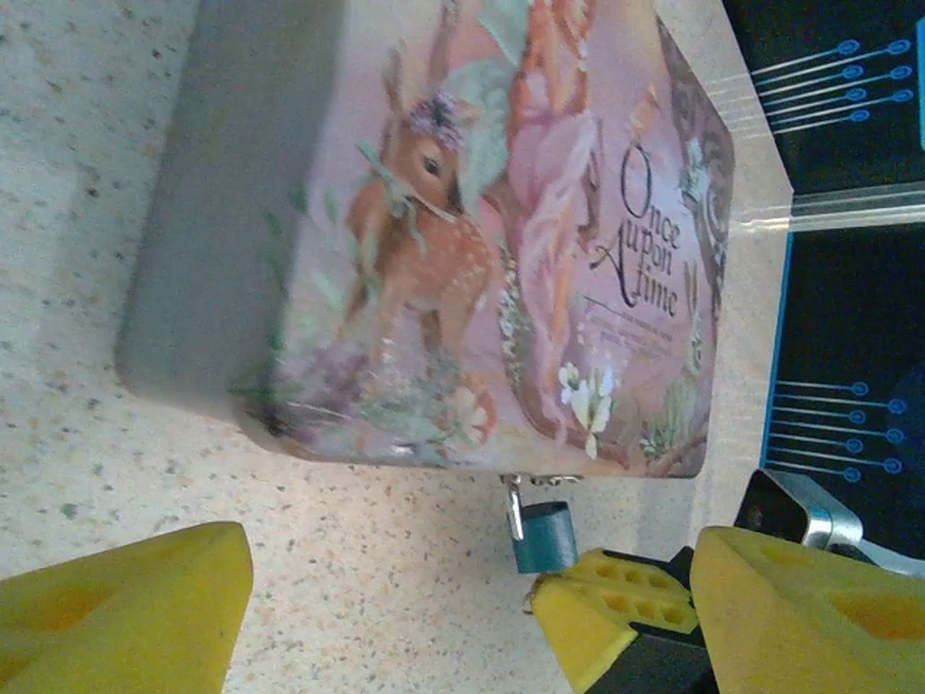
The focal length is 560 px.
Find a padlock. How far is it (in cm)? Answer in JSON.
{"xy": [545, 532], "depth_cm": 21.9}
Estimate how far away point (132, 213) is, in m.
0.159
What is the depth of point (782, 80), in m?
0.619
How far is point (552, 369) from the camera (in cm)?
17.0
